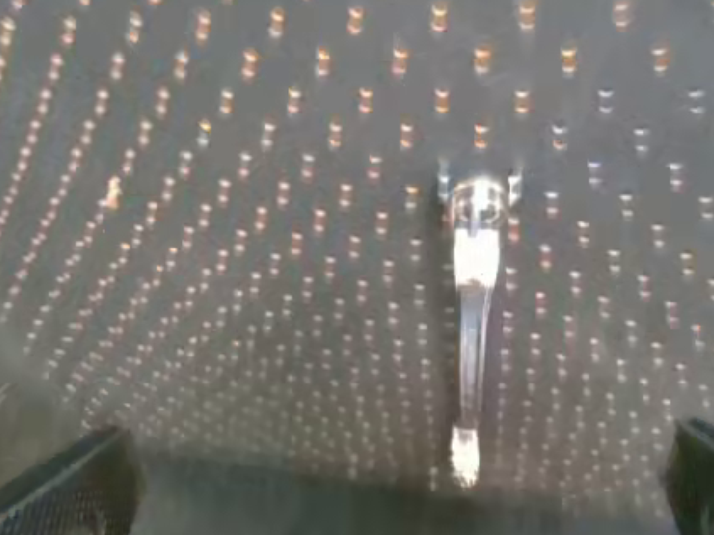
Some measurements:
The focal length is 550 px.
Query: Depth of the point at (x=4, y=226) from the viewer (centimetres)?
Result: The depth is 27.1 centimetres.
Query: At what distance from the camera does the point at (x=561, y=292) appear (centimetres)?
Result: The point at (x=561, y=292) sits about 21.4 centimetres away.
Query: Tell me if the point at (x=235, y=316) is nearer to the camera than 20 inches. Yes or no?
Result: Yes
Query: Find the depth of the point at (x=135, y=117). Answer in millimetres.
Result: It's 211 millimetres away.
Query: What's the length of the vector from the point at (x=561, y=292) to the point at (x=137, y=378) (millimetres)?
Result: approx 252 millimetres
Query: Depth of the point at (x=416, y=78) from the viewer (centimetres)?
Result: Estimated at 17.2 centimetres.
